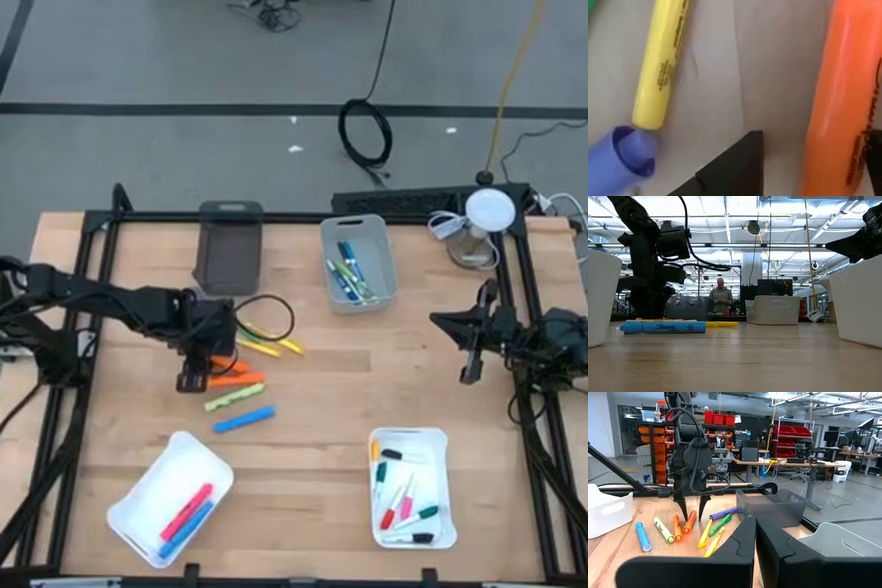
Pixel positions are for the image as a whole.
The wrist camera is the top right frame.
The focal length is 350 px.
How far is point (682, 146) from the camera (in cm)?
10.0
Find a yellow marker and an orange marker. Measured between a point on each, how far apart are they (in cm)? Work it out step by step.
Yellow marker: pixel (676, 4), depth ≈ 8.8 cm
Orange marker: pixel (849, 90), depth ≈ 8.2 cm
Difference in the image plane ≈ 4.8 cm
Depth difference = 8.8 − 8.2 = 0.6 cm
Distance = √(difference in the image plane² + depth difference²) = √(4.8² + 0.6²) = 4.8 cm
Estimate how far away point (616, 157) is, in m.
0.091
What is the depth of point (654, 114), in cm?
9.4
